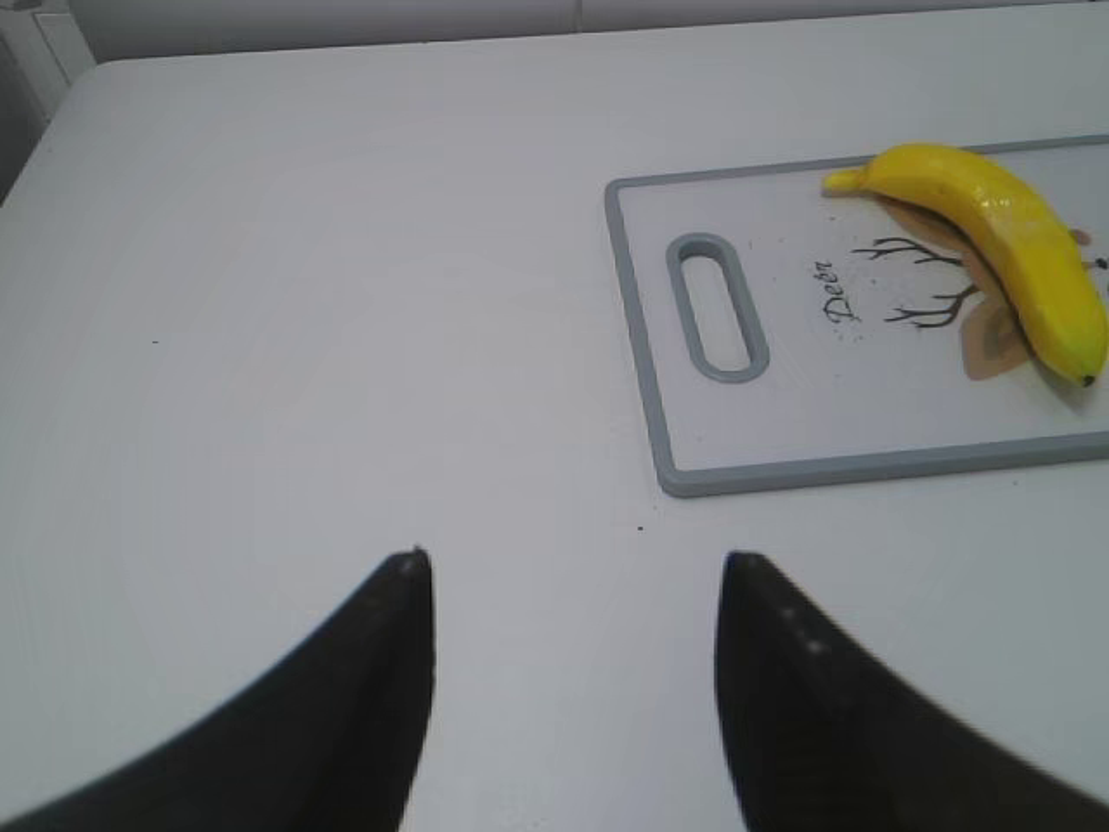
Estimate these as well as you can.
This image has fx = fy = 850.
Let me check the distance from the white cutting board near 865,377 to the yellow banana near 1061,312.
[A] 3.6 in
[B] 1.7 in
A
